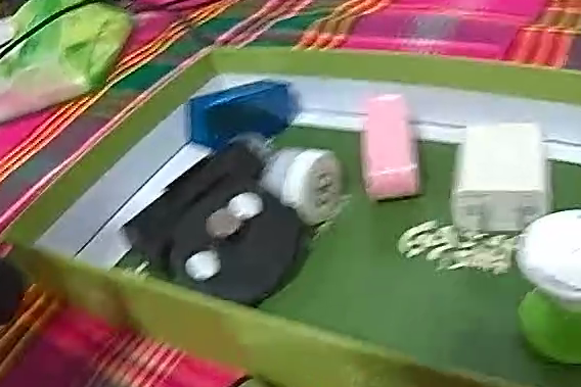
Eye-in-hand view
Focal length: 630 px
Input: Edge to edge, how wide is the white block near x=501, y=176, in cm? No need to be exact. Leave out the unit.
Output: 3
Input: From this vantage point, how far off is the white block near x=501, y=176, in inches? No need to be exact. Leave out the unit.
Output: 8
